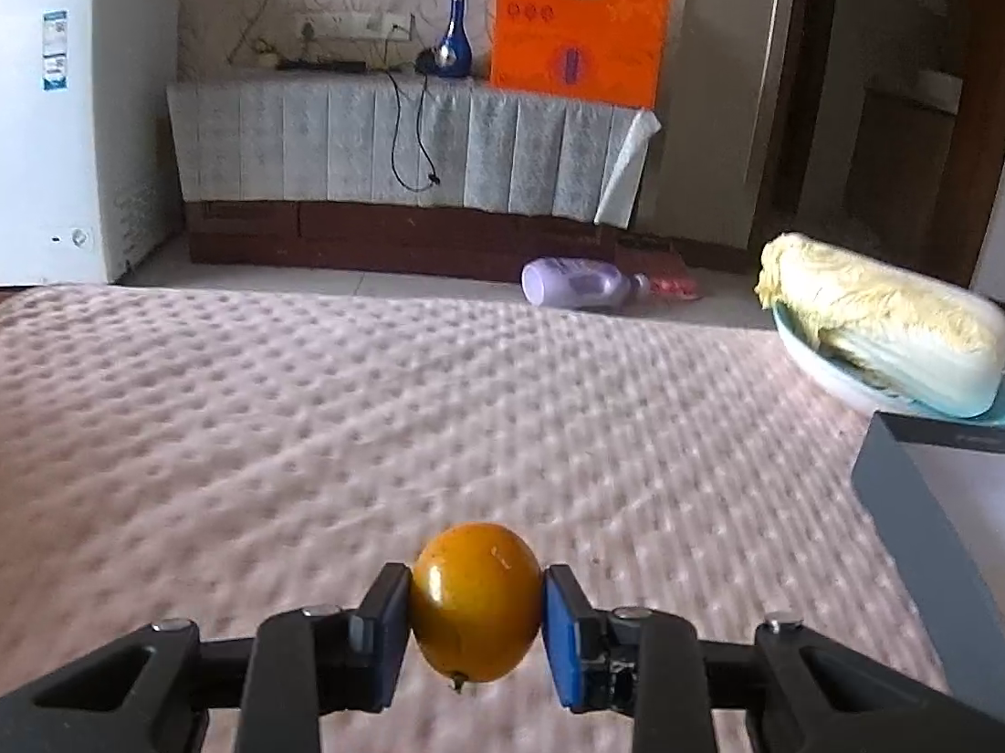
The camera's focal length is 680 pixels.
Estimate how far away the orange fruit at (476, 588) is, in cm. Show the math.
Actual size ≈ 3.4 cm
Opposite edges: (476, 523), (476, 681)
Size in the image = 681 − 523 = 158 px
Distance = focal length × actual size ÷ size in the image = 680 × 3.4 ÷ 158 = 14.6 cm
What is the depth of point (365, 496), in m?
0.289
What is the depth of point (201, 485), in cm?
28.1
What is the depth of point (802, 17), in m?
1.682
